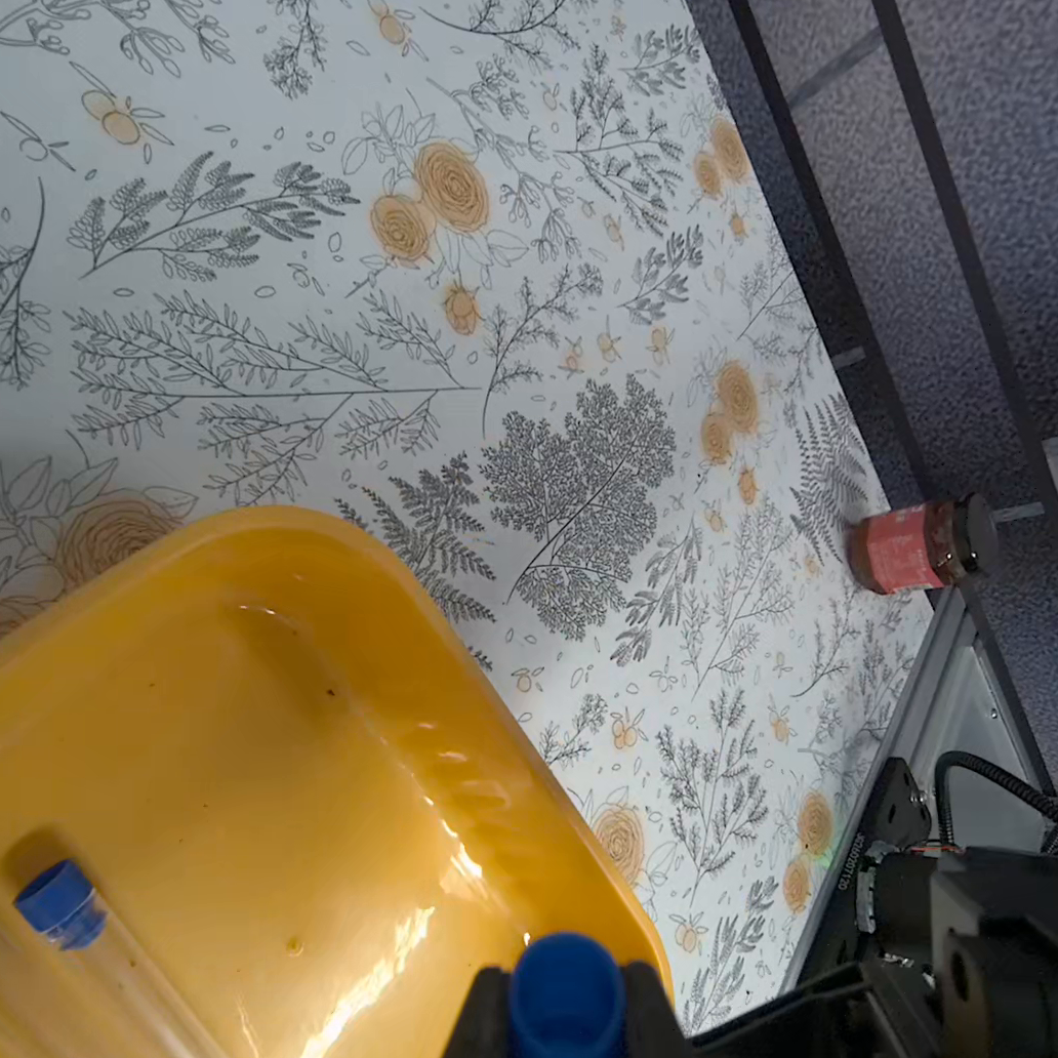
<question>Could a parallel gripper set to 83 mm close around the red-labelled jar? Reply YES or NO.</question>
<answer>YES</answer>
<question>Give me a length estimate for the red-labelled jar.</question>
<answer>97 mm</answer>
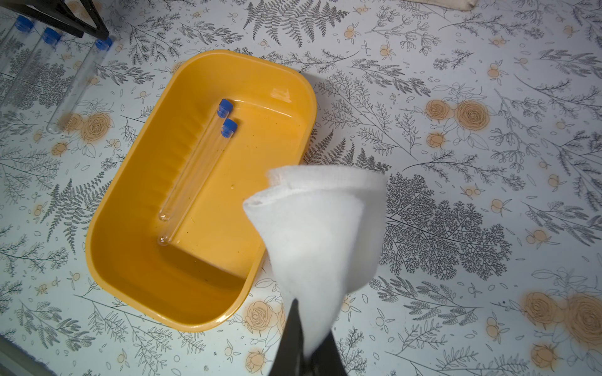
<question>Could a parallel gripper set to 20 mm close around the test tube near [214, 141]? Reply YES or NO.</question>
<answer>NO</answer>
